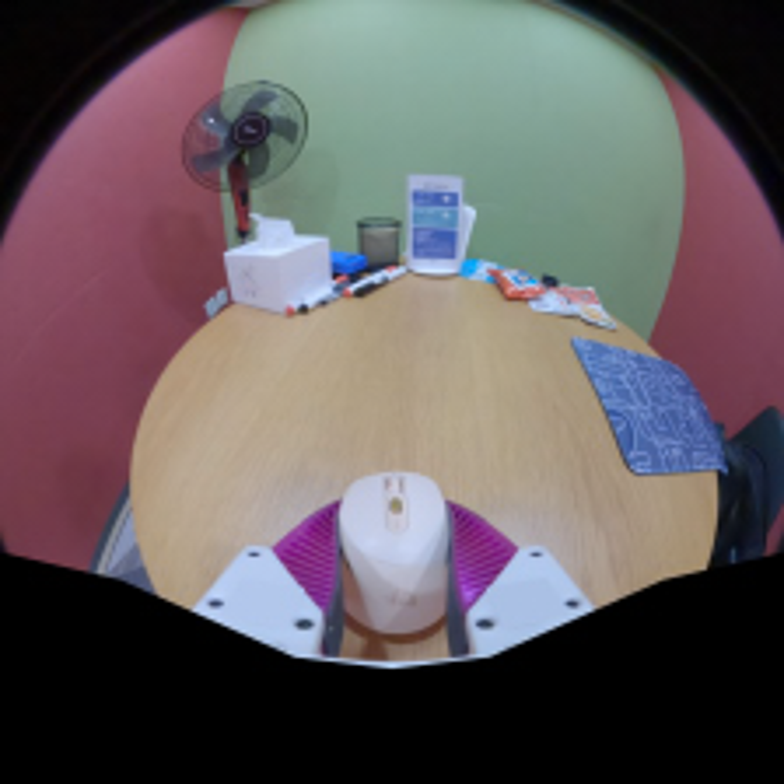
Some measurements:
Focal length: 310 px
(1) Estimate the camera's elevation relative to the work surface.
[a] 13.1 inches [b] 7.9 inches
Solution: b
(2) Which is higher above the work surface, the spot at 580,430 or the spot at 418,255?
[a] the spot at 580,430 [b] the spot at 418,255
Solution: b
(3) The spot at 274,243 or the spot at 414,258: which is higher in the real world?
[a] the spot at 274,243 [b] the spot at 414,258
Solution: a
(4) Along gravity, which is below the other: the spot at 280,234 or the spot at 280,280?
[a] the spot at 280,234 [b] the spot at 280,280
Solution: b
